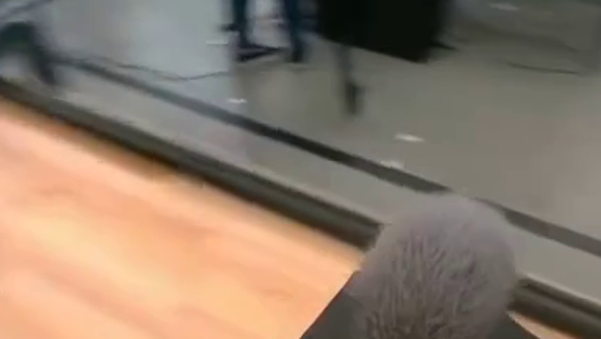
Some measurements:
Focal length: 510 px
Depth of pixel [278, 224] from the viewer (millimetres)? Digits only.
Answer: 400
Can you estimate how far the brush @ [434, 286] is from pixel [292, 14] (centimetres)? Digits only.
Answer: 245.4
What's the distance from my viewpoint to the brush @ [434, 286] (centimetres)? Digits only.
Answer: 7.1
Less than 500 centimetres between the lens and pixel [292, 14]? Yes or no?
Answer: yes
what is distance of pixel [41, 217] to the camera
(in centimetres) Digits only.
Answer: 41.3
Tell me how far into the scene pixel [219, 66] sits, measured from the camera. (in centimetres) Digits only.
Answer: 237.7
